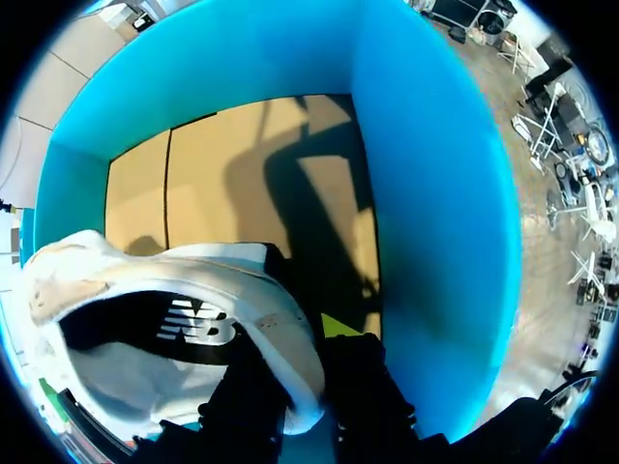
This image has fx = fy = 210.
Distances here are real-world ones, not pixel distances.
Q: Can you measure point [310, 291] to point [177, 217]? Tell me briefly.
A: Going straight from point [310, 291] to point [177, 217] covers 6.0 inches.
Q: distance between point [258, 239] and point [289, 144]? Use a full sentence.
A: A string stretched from point [258, 239] to point [289, 144] would measure 3.6 inches.
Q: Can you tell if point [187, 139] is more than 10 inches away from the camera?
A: nope
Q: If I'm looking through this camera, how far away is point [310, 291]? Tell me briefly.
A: The z-distance from the camera to point [310, 291] is 6.8 inches.
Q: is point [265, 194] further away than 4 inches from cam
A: yep
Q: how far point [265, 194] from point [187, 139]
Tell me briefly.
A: The 3D distance between point [265, 194] and point [187, 139] comes to 4.8 inches.
